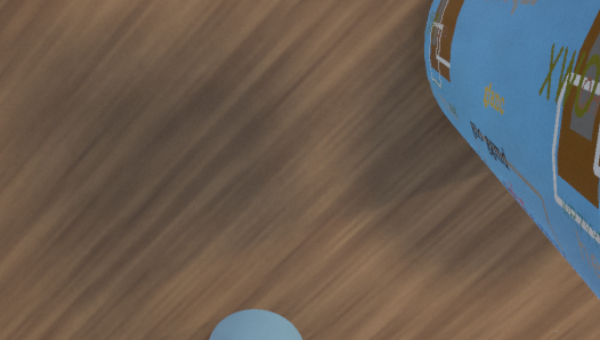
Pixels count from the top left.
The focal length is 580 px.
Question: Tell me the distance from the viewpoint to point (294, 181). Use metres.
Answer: 0.177 m

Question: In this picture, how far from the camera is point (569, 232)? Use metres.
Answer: 0.063 m

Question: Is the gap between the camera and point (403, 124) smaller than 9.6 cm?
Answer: Nope

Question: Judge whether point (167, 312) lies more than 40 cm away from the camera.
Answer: Nope

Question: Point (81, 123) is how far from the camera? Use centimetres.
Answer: 17.6 cm

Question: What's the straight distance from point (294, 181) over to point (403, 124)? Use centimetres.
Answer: 3.7 cm

